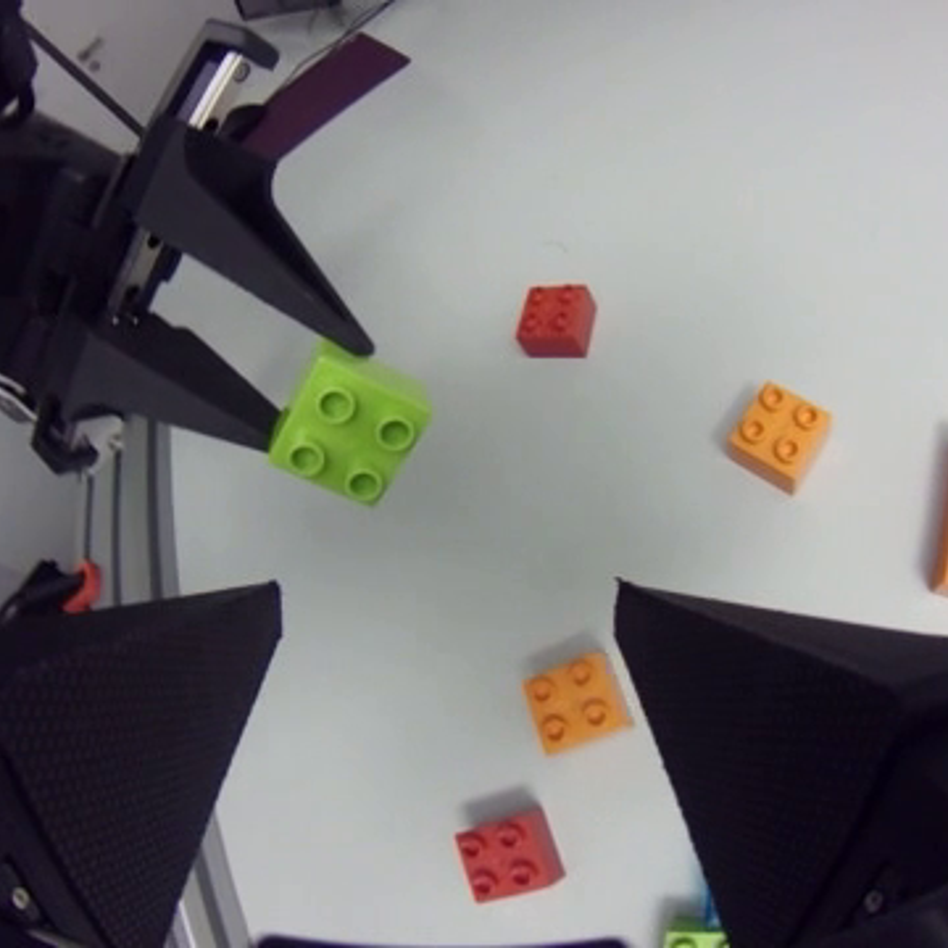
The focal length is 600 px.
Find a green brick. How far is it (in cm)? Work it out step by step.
Pixel: (354, 420)
Edges: (297, 398), (407, 454)
Span in the image = √((407 - 297)² + (454 - 398)²) = 123 px
Real span ≈ 3.0 cm
Depth = focal length · real span / span in the image = 600 · 3.0 / 123 = 14.6 cm
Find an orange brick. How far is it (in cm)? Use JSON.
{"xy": [780, 433], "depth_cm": 20.3}
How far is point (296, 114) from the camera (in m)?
0.641
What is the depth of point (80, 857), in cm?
4.4
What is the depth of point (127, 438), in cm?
40.5
